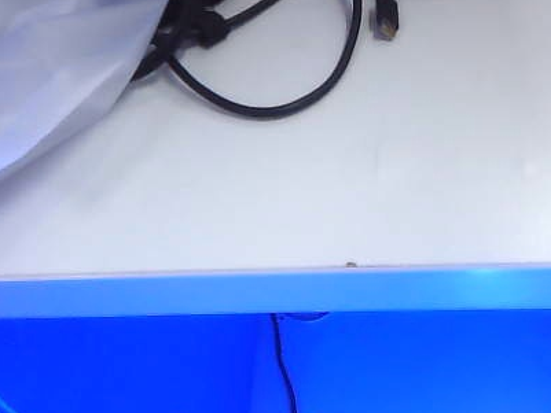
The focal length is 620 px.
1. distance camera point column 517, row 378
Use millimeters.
889 millimeters.
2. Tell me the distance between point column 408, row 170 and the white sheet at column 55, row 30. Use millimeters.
162 millimeters.
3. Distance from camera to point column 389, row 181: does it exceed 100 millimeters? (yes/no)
Yes.
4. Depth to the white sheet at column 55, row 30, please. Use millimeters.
271 millimeters.
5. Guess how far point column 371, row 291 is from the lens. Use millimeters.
208 millimeters.
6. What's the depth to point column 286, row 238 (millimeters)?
217 millimeters.
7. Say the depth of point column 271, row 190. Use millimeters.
231 millimeters.
